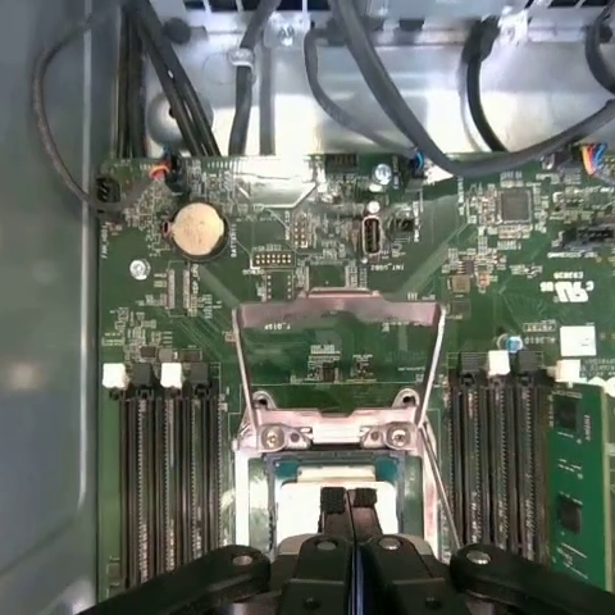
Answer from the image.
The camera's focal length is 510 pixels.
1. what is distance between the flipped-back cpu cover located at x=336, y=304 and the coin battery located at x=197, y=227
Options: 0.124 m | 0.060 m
0.060 m
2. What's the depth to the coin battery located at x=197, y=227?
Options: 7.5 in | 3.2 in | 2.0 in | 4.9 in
7.5 in
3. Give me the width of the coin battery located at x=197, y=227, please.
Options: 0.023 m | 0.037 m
0.023 m
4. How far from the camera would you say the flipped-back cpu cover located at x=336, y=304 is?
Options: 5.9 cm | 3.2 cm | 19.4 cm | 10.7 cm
19.4 cm
